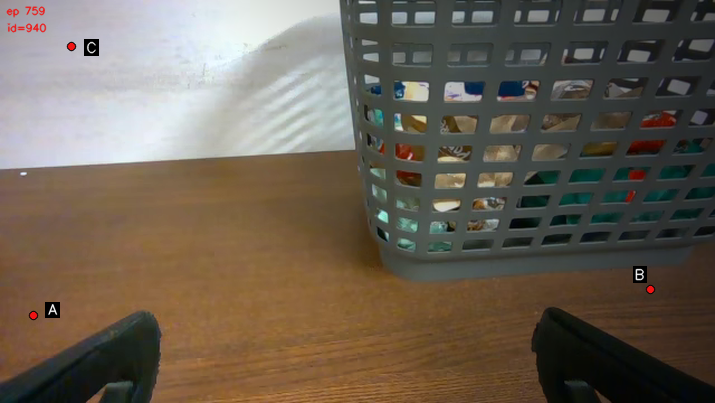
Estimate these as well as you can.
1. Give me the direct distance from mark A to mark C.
approx. 0.378 m
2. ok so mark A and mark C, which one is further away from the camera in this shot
mark C
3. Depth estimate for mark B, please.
approx. 0.333 m
